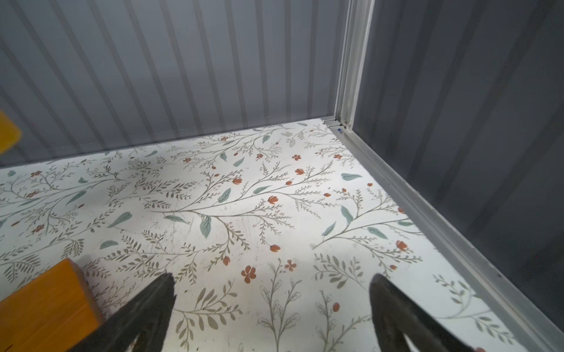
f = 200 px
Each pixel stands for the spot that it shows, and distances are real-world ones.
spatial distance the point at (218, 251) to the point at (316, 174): 18.6 centimeters
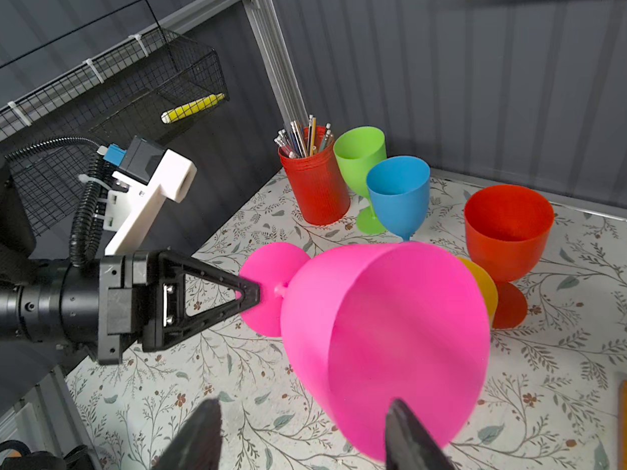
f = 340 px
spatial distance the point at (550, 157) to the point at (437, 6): 29.3 centimeters
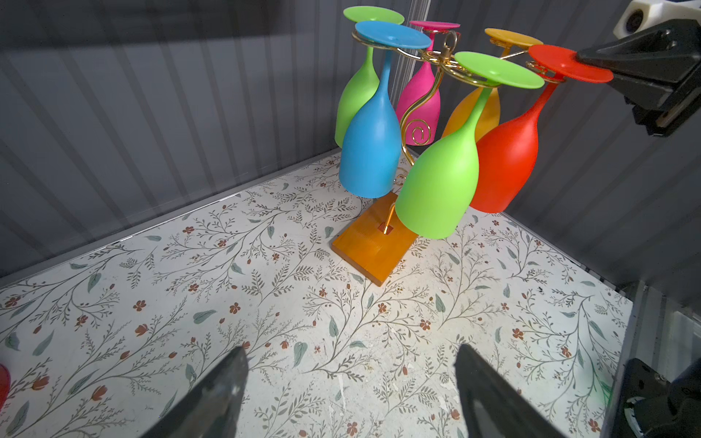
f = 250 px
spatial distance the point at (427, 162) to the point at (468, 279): 31.3 centimeters
